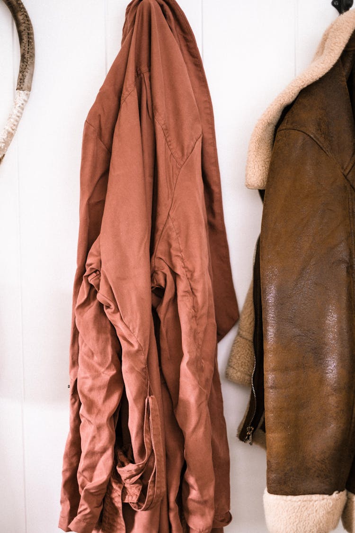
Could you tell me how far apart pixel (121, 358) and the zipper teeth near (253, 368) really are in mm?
About 186mm, straight-line.
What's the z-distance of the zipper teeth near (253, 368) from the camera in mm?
It's 764mm away.
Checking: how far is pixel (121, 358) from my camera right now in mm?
702mm, roughly.
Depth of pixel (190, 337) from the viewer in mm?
About 695mm from the camera.
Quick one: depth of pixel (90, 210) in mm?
Roughly 743mm from the viewpoint.
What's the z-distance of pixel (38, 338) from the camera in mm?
Approximately 836mm.
